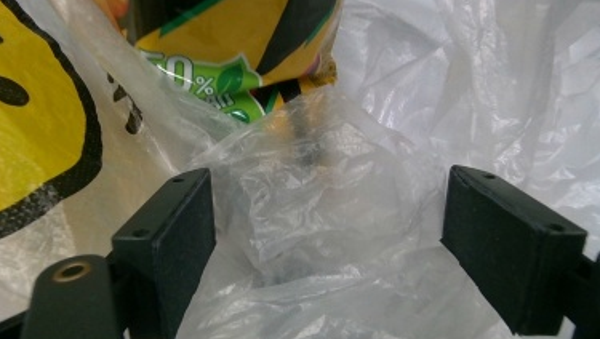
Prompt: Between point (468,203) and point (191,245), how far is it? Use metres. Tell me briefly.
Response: From point (191,245) to point (468,203) it is 0.066 m.

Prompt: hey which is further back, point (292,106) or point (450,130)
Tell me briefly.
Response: Between point (292,106) and point (450,130), the object deeper in the scene is point (450,130).

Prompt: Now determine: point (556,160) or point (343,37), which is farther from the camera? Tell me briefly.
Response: Depth comparison of point (556,160) and point (343,37): the farther is point (343,37).

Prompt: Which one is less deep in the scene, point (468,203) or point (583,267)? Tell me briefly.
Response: Between point (468,203) and point (583,267), the one closer to the camera is point (583,267).

